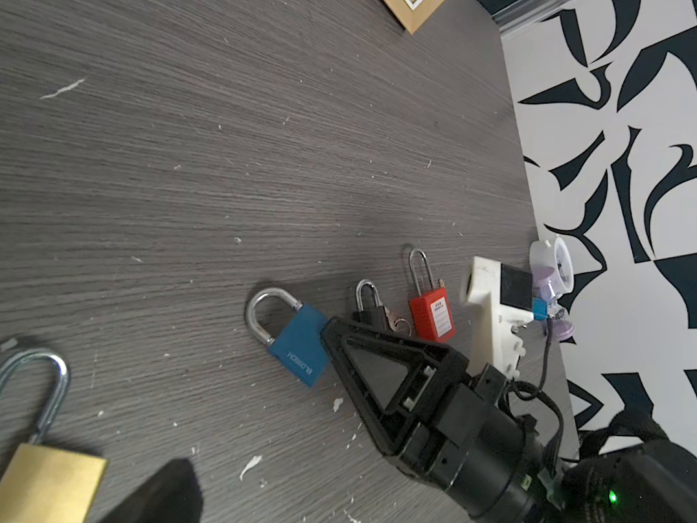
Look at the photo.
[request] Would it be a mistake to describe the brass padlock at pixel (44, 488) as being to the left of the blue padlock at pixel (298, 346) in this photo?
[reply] No.
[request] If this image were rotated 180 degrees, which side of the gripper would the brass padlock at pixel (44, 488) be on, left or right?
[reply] Right.
